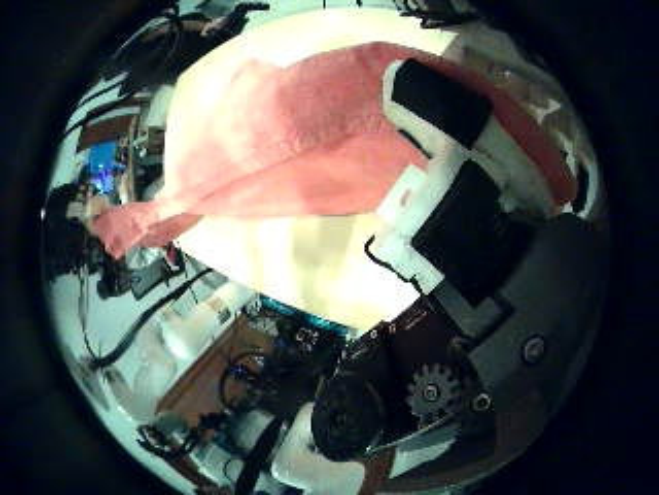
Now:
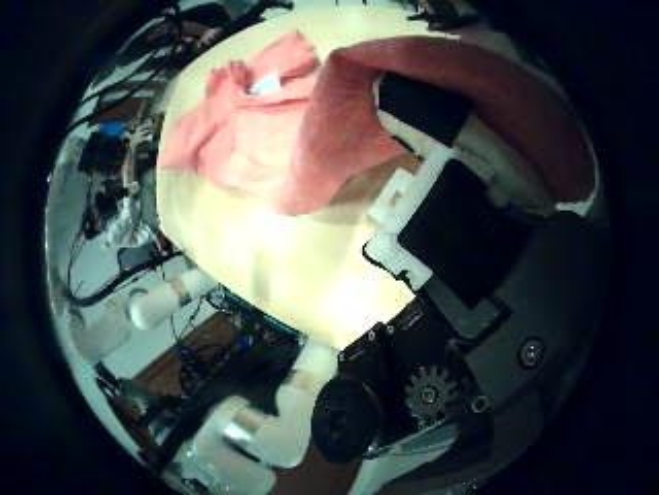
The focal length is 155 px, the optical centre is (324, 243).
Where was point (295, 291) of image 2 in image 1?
[352, 293]
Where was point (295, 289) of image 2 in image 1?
[353, 291]
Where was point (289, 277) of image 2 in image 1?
[347, 281]
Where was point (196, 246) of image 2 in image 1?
[230, 260]
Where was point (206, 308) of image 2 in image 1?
hidden
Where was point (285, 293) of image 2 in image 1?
[341, 296]
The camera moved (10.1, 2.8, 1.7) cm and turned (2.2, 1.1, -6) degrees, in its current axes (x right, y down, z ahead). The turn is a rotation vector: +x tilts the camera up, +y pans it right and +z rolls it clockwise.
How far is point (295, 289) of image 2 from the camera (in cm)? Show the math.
Same point in image 1: (353, 291)
Lens distortion: small
Without the rotation = (353, 291) rotated by (-2.2, -1.1, 6) degrees = (345, 300)
Parallax in x = 345 - 295 = 50 px
Pixels from centre = 345 - 324 = 21 px
Depth = (focal length * move right - pixels from centre * move ahead) / parallax = (155 * 10.1 - 21 * 1.7) / 50 = (1565.5 - 35.7) / 50 = 1529.8 / 50 = 30.6 cm
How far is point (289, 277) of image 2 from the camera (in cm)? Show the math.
Same point in image 1: (347, 281)
Lens distortion: small
Without the rotation = (347, 281) rotated by (-2.2, -1.1, 6) degrees = (340, 289)
Parallax in x = 340 - 289 = 51 px
Pixels from centre = 340 - 324 = 16 px
Depth = (focal length * move right - pixels from centre * move ahead) / parallax = (155 * 10.1 - 16 * 1.7) / 51 = (1565.5 - 27.2) / 51 = 1538.3 / 51 = 30.2 cm
